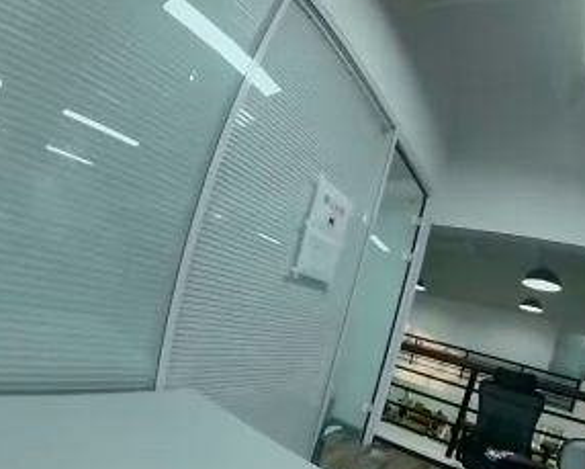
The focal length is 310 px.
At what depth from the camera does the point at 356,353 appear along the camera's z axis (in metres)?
2.091

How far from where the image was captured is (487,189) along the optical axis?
2629mm

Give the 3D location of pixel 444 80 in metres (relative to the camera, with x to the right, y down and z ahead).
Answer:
(1.328, -1.497, 2.677)

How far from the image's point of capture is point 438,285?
16.372 ft

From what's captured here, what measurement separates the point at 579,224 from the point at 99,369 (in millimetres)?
3249

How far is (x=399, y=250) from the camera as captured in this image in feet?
8.199

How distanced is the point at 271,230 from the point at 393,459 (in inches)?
96.43

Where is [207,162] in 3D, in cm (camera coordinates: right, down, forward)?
(-28.3, -24.3, 107.7)

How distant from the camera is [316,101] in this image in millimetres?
1469

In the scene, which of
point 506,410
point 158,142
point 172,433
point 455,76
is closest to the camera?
point 172,433

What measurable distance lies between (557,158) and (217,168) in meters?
2.949

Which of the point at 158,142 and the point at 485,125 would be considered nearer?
the point at 158,142

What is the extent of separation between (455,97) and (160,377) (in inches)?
134.83

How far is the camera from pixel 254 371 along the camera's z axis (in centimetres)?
129.5

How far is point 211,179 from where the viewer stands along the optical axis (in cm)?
108.9

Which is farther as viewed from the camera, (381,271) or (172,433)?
(381,271)

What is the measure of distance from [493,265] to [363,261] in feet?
12.608

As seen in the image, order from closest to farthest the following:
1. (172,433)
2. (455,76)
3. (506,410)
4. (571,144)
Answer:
(172,433)
(506,410)
(571,144)
(455,76)

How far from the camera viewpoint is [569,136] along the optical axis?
7.567 feet

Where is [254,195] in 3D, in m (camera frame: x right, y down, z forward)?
(-0.146, -0.151, 1.248)

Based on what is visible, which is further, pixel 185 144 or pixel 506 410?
pixel 506 410

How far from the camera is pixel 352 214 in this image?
180.0 centimetres

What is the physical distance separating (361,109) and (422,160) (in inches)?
38.71
